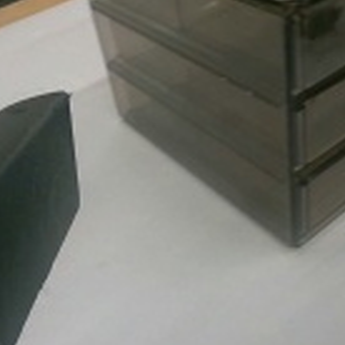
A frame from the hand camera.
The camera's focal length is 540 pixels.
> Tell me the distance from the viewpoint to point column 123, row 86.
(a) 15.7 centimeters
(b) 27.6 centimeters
(b) 27.6 centimeters
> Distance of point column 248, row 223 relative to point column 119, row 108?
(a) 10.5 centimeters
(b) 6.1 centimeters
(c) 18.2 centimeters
(a) 10.5 centimeters
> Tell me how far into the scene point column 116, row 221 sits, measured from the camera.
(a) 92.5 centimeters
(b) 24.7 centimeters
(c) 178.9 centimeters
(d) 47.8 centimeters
(b) 24.7 centimeters
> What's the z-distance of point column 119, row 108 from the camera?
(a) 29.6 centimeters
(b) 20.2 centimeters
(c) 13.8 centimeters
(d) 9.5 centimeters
(a) 29.6 centimeters
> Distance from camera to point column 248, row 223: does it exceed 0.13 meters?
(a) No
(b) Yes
(b) Yes
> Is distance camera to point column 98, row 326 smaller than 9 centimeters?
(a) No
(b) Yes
(a) No
